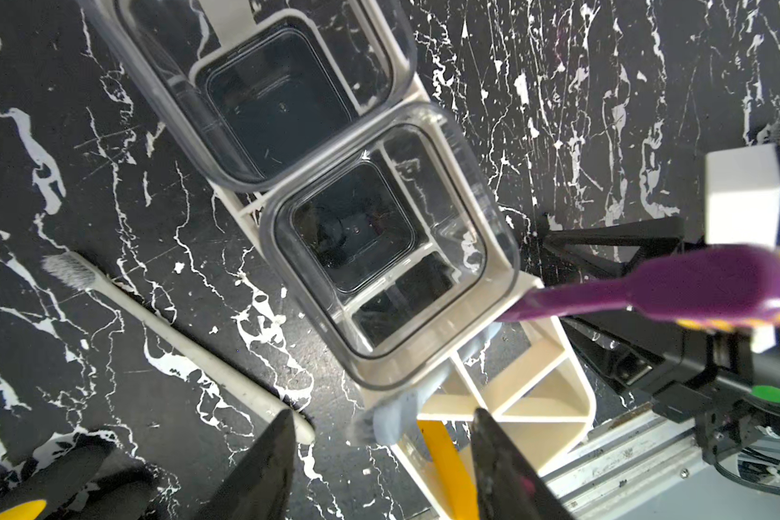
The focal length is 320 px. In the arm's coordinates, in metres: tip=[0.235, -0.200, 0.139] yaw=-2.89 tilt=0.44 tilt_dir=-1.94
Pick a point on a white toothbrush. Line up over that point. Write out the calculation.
White toothbrush: at (79, 274)
Spot straight below the gripper: (374, 397)
Error right in the image ~ -0.137 m
Error up in the image ~ 0.030 m
Image right, in the arm's axes = (cos(yaw), sin(yaw)) = (cos(-2.89), sin(-2.89)) = (-0.969, -0.249)
Image up, in the arm's axes = (-sin(yaw), cos(yaw)) = (0.249, -0.969)
Move = error right * image right + error up * image up = -0.137 * (-0.969, -0.249) + 0.030 * (0.249, -0.969) = (0.140, 0.005) m
Goal = tip + move = (0.235, -0.200) + (0.140, 0.005) = (0.375, -0.195) m
Length of the move = sqrt(0.140**2 + 0.005**2) = 0.140 m
Lined up before moving (within 0.02 m)? 0.140 >= 0.02, so no
